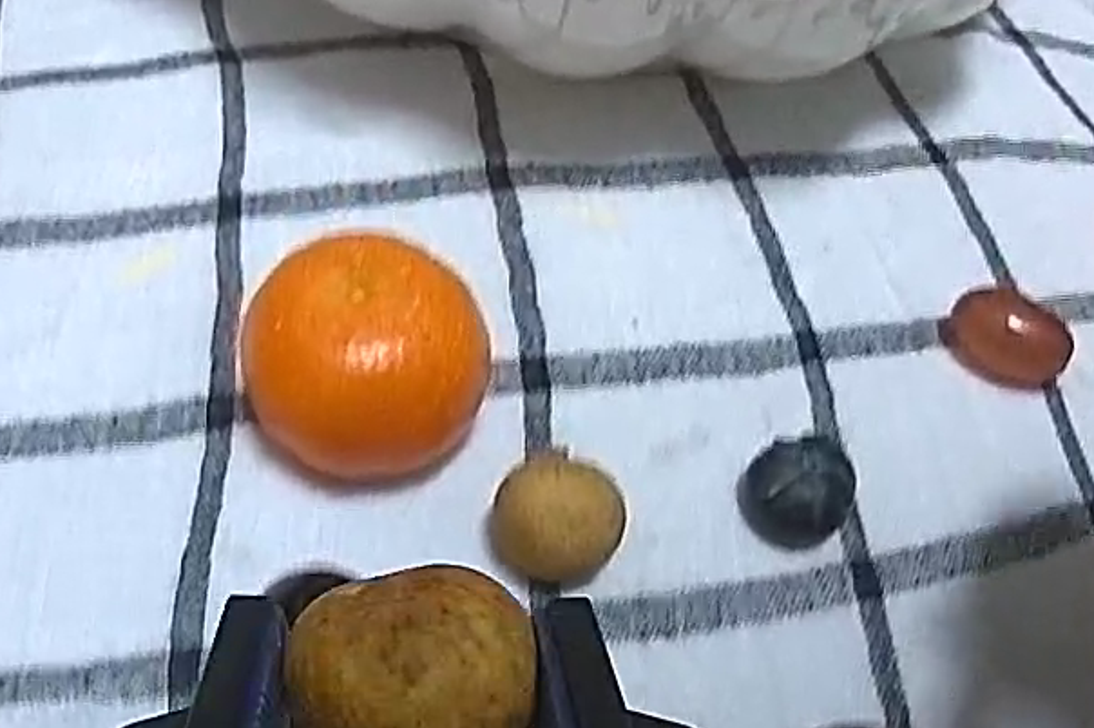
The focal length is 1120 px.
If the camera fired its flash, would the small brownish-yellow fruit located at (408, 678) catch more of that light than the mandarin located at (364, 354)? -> Yes
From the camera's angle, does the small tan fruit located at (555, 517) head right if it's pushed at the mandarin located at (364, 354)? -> No
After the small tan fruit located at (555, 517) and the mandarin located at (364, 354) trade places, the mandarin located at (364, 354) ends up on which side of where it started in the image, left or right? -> Right
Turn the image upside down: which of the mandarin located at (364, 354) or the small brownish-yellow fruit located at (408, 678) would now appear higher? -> The small brownish-yellow fruit
